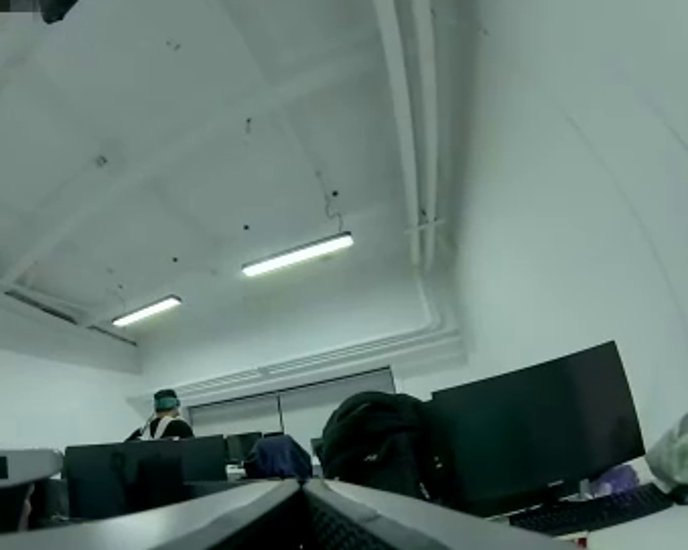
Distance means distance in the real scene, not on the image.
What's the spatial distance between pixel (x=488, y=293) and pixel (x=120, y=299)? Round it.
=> around 464cm
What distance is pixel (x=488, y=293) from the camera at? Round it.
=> around 255cm
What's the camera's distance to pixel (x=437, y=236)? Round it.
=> around 353cm
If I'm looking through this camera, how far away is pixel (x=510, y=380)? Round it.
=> around 84cm
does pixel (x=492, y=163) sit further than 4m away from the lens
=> no
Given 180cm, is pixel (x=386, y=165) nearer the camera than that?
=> no
